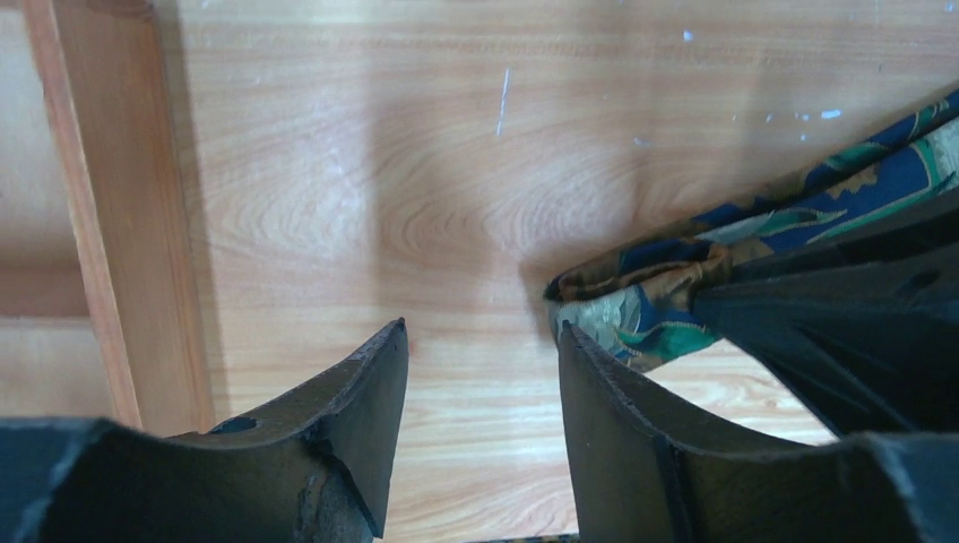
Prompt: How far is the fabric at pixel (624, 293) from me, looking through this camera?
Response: 172 millimeters

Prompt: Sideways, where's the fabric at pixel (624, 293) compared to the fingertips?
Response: right 49 millimeters

